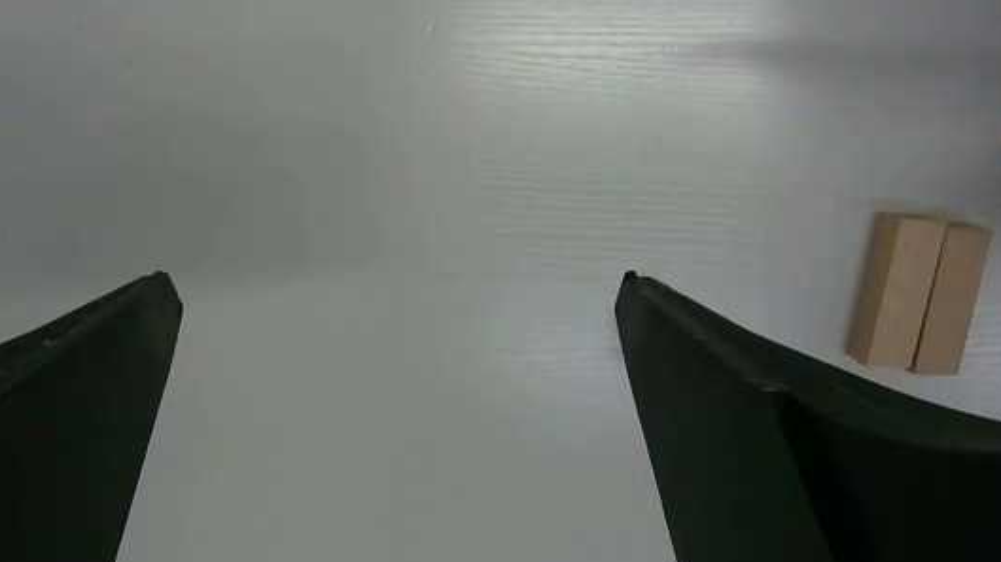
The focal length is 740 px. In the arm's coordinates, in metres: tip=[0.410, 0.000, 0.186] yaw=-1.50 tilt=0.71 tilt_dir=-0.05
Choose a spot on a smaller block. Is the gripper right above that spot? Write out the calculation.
Smaller block: pixel (901, 263)
Where the gripper would land: (368, 172)
Error right in the picture ≈ 0.248 m
Error up in the picture ≈ -0.047 m
Picture right, in the arm's axes = (cos(yaw), sin(yaw)) = (cos(-1.50), sin(-1.50)) = (0.071, -0.997)
Picture up, in the arm's axes = (-sin(yaw), cos(yaw)) = (0.997, 0.071)
Move = error right · picture right + error up · picture up = 0.248 · (0.071, -0.997) + (-0.047) · (0.997, 0.071) = (-0.029, -0.251) m
Goal = tip + move = (0.410, 0.000) + (-0.029, -0.251) = (0.381, -0.251) m
Distance to move = √((-0.029)² + (-0.251)²) = 0.253 m
Lined up (within 0.02 m)? 0.253 ≥ 0.02, so no
